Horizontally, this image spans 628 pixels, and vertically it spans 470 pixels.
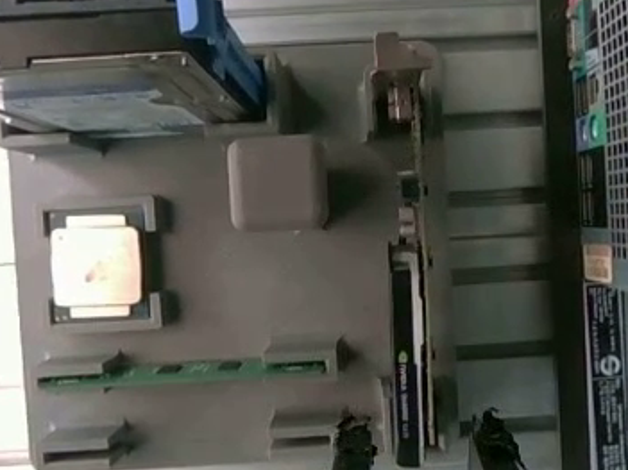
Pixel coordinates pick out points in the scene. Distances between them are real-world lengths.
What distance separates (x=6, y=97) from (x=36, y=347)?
0.16 meters

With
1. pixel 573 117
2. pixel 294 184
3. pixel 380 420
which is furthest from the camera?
pixel 380 420

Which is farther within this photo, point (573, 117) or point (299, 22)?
point (299, 22)

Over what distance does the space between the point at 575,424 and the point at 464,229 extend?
0.372 feet

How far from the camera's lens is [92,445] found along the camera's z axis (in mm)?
343

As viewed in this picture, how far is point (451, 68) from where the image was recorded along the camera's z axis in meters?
0.36

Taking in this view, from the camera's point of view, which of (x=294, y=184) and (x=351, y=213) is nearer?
(x=294, y=184)

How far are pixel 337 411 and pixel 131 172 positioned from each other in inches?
6.23

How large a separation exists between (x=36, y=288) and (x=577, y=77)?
11.21 inches

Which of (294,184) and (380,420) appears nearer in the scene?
(294,184)

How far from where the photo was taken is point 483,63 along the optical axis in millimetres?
356

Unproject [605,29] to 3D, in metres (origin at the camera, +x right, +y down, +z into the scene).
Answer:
(0.124, -0.088, 0.288)

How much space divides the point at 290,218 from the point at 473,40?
7.45 inches

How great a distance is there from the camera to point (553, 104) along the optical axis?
335mm

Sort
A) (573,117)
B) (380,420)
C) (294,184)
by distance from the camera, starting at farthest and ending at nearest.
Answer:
1. (380,420)
2. (573,117)
3. (294,184)

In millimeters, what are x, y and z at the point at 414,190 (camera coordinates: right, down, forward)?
(40, -18, 279)

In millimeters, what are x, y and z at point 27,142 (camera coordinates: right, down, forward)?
(-128, -42, 332)

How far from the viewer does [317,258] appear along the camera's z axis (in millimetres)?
358

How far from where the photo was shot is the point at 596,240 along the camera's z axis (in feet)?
1.03

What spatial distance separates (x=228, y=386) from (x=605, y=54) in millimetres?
239

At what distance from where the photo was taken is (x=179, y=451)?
1.196 ft

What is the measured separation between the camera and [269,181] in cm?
21.8

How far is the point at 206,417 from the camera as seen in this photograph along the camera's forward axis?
0.36 m
